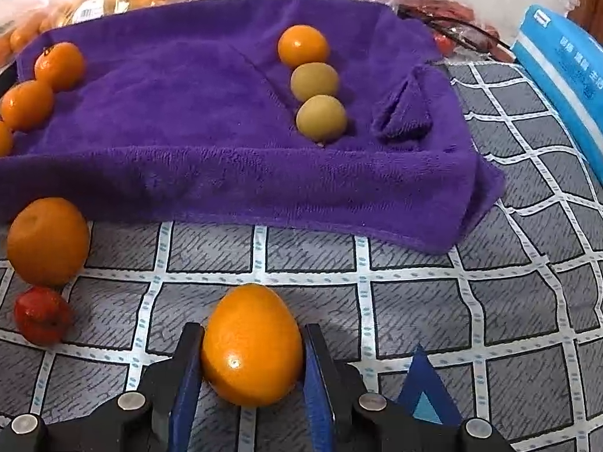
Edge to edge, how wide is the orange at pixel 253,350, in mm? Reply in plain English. Width-wise, the orange at pixel 253,350 comes in at 30 mm.
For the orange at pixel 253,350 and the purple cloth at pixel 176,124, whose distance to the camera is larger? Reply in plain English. Given the orange at pixel 253,350 and the purple cloth at pixel 176,124, the farther one from the lens is the purple cloth.
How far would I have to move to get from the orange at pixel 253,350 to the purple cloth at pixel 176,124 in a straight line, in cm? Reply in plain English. The direct distance between the orange at pixel 253,350 and the purple cloth at pixel 176,124 works out to 15 cm.
